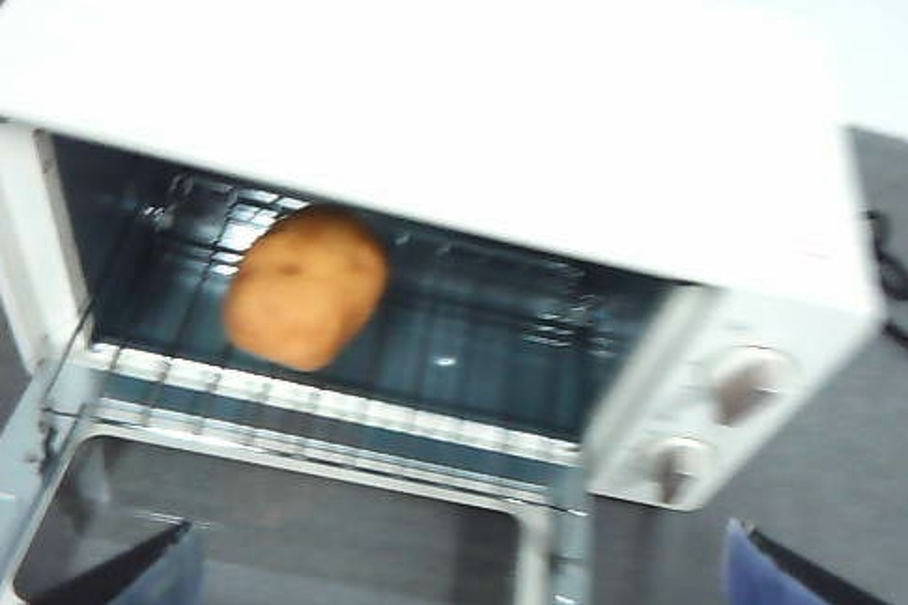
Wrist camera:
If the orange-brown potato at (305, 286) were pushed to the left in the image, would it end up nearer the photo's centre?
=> no
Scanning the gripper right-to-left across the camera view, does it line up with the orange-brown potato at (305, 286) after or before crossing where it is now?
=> after
